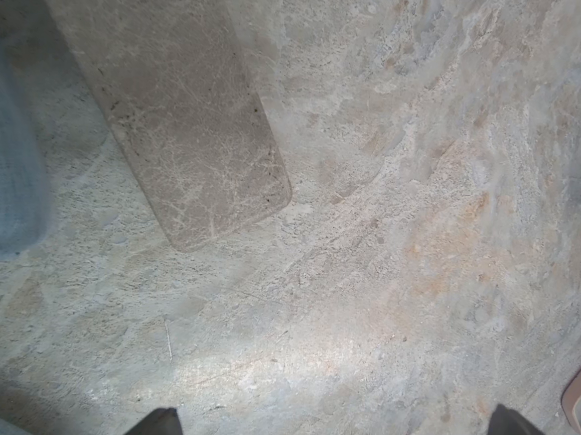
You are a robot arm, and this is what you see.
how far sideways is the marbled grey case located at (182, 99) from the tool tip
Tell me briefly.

Looks like 6.9 cm left.

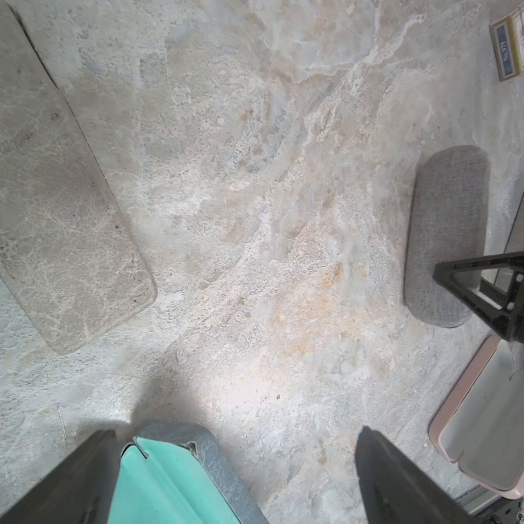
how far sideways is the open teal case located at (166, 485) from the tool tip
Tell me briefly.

Looks like 5.5 cm left.

